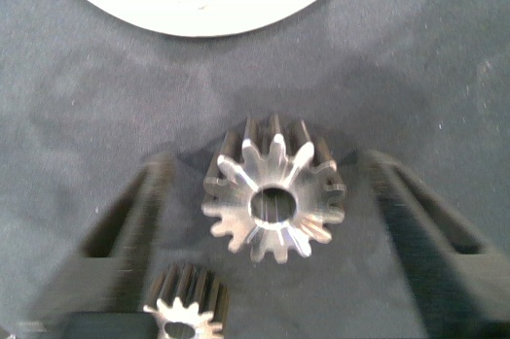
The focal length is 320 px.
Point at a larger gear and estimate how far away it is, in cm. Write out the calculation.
Pixel: (274, 187)
Edge pixels: (204, 183), (344, 194)
Apparent size = √((344 - 204)² + (194 - 183)²) = 140 px
Actual size ≈ 4.6 cm
Depth = focal length × actual size / apparent size = 320 × 4.6 / 140 = 10.5 cm
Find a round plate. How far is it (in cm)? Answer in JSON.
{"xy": [199, 18], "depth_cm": 10.9}
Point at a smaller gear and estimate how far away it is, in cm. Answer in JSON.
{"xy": [186, 305], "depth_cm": 14.3}
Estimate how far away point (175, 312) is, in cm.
14.2
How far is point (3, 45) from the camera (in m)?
0.121
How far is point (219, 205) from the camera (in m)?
0.108
